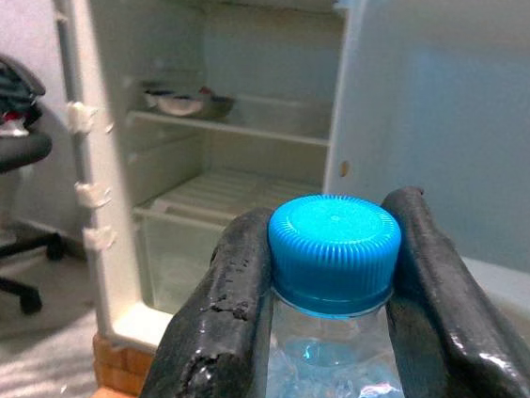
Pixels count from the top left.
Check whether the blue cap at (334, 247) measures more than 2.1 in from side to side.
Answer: No
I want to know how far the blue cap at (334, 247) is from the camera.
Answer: 2.9 in
